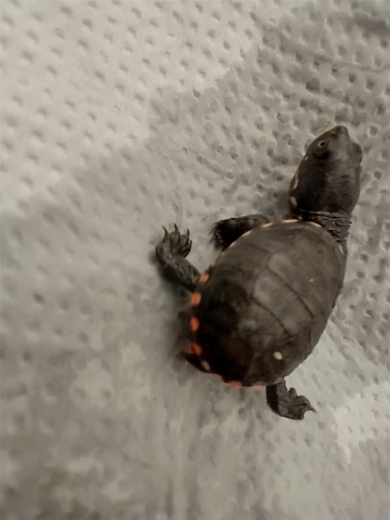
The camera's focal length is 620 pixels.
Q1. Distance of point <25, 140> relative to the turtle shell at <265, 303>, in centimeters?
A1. 3.6 cm

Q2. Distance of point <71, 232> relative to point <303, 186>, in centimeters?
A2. 3.8 cm

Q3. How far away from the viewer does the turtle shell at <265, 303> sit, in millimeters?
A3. The depth is 81 mm.

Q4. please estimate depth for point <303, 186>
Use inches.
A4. Looks like 3.8 in.

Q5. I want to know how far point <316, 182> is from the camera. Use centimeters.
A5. Its depth is about 9.6 cm.

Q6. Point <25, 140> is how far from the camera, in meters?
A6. About 0.077 m.

